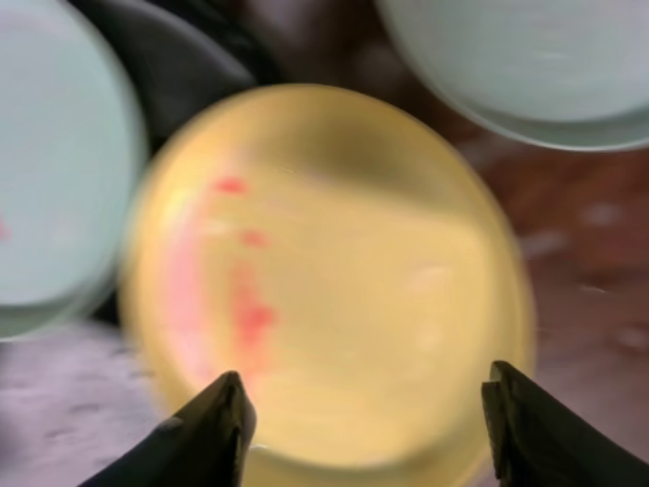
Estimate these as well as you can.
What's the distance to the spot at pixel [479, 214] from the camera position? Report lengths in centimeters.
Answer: 20.2 centimeters
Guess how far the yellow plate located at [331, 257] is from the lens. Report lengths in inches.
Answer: 8.6 inches
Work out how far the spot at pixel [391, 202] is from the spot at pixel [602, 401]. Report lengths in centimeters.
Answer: 13.8 centimeters
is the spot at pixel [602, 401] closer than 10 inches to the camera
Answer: yep
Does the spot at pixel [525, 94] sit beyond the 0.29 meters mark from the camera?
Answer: nope
